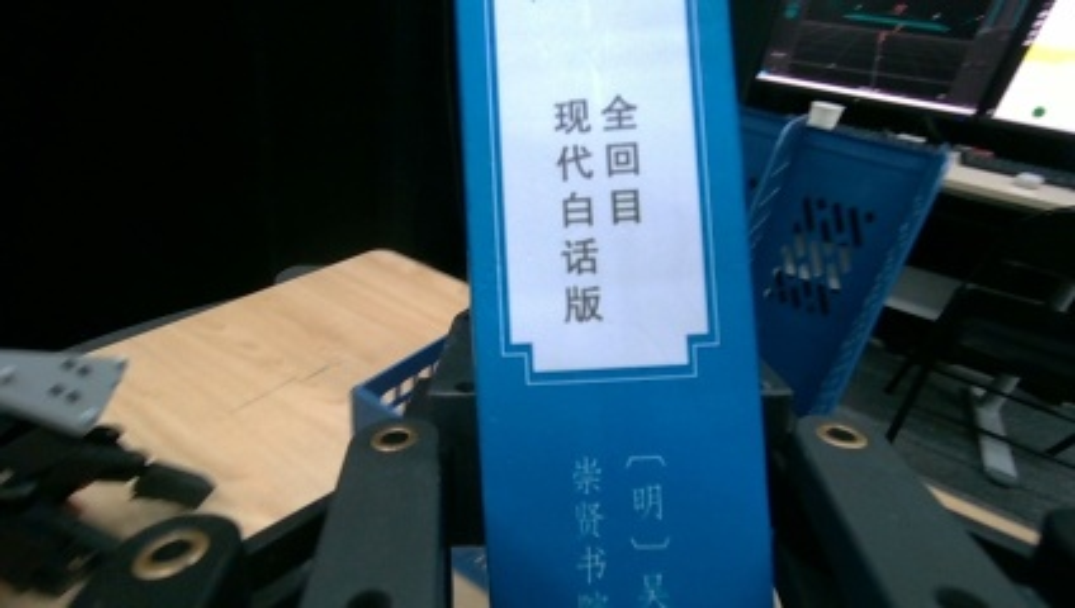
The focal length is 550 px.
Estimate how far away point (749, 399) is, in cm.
6.6
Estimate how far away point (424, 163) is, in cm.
162.7
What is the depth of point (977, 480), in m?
1.484
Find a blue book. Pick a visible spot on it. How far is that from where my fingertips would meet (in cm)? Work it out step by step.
Where the fingertips would meet: at (579, 346), depth ≈ 11.2 cm
Blue book: at (622, 442), depth ≈ 6.7 cm
Forward = object depth − fingertip depth = 6.7 − 11.2 = -4.5 cm
Right of the fingertips ≈ 0.2 cm
Down from the fingertips ≈ 0.8 cm
Distance = √(forward² + right² + down²) = √((-4.5)² + 0.2² + 0.8²) = 4.6 cm
